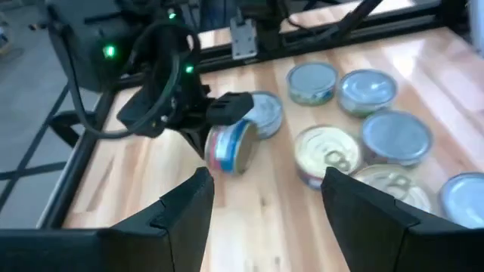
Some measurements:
Does a rightward nudge carry the silver-topped tin at (395, 133) away from the centre or toward the centre of the image? Answer: away from the centre
In the picture, is moving to the silver-topped tin at (395, 133) from the centre a move towards or away from the right edge? Answer: towards
